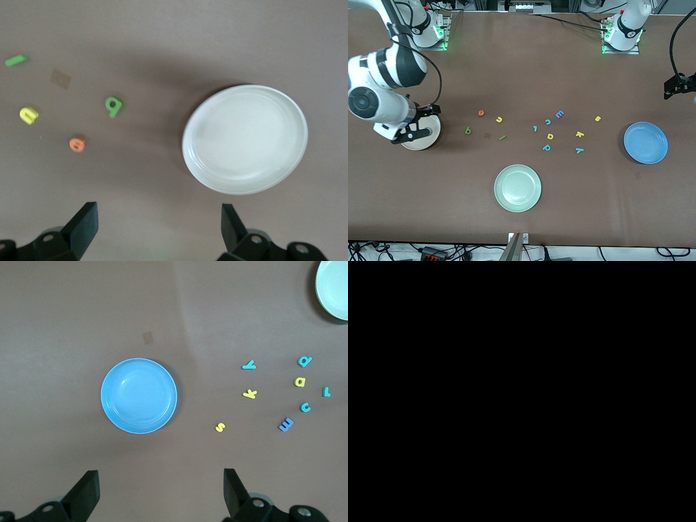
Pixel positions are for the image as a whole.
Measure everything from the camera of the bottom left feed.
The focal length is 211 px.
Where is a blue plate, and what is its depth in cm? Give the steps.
Location: (139, 396)
Edge pixels: (112, 368), (166, 423)
Size in pixels = √((166 - 112)² + (423 - 368)²) = 77 px
Real size ≈ 19.9 cm
Depth = focal length × real size / size in pixels = 211 × 19.9 / 77 = 54.5 cm
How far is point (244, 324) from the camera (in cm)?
54.2
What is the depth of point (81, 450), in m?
0.589
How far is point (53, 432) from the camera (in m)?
0.582
